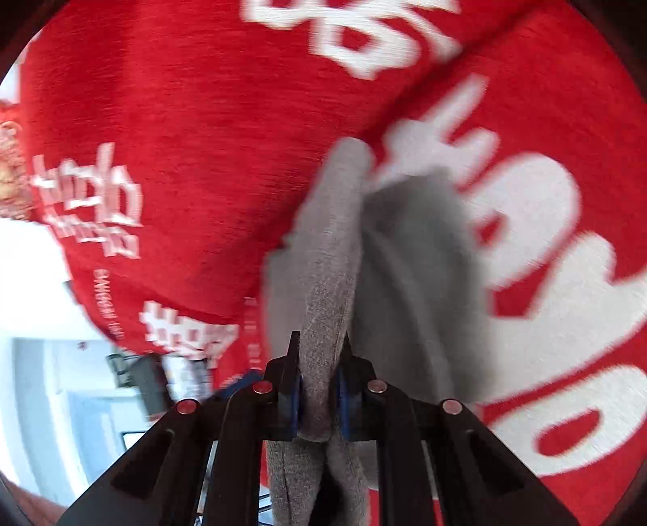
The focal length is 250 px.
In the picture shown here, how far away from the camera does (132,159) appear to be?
0.575 ft

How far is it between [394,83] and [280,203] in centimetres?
14.2

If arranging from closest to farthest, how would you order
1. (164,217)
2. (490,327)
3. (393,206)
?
(490,327) → (393,206) → (164,217)

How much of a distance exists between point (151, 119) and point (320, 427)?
0.802 ft

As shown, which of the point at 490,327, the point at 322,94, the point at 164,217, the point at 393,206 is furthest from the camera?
the point at 164,217

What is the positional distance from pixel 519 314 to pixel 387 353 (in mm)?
92

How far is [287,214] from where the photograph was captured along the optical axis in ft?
0.774

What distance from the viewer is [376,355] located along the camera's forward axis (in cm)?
16.9

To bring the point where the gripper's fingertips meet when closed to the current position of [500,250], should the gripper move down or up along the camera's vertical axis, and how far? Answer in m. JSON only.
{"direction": "up", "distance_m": 0.050}

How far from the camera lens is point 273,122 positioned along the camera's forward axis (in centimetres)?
15.4

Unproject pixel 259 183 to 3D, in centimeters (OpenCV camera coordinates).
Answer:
(-4.9, -7.7, 19.7)

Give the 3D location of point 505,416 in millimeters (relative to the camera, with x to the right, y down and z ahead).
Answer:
(100, 74, 88)

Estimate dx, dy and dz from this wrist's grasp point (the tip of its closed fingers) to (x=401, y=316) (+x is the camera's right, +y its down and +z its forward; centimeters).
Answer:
(5.4, -1.0, 2.8)

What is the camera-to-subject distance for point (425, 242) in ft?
0.482

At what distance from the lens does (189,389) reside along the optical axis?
2.494 ft

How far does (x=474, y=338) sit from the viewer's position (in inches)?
4.47

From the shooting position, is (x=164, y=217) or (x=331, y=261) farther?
(x=164, y=217)

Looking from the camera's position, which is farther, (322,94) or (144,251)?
(144,251)

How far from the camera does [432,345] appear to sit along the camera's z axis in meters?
0.134

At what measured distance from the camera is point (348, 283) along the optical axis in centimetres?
11.9

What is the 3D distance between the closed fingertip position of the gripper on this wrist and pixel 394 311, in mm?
62

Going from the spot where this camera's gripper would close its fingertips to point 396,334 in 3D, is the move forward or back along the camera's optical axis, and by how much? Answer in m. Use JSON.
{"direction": "forward", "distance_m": 0.029}

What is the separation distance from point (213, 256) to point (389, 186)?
22.2cm

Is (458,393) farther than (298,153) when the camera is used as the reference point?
No

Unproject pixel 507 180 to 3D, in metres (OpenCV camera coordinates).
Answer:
(0.104, -0.052, 0.100)

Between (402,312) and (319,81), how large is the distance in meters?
0.163

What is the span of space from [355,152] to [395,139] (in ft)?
0.133
